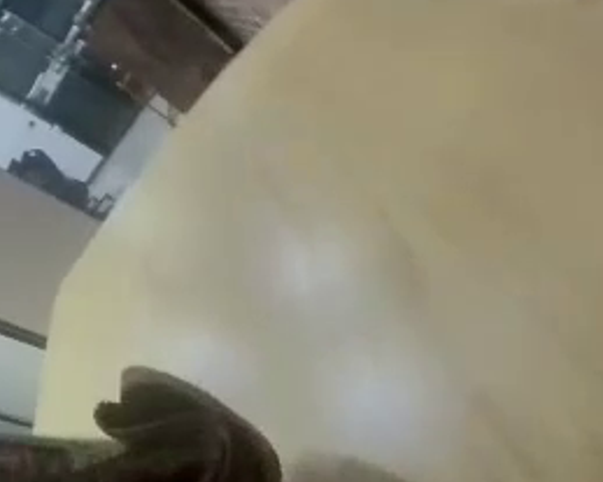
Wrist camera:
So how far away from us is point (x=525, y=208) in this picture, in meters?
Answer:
Depth: 0.121 meters.
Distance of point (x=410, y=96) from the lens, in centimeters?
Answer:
About 18.9 centimeters.
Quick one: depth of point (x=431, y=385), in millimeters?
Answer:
About 108 millimeters from the camera.
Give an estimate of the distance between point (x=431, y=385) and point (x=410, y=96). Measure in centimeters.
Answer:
They're about 14.9 centimeters apart.
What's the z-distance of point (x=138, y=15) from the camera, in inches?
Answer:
Looks like 56.6 inches.
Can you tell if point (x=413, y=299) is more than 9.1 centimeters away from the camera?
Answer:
yep
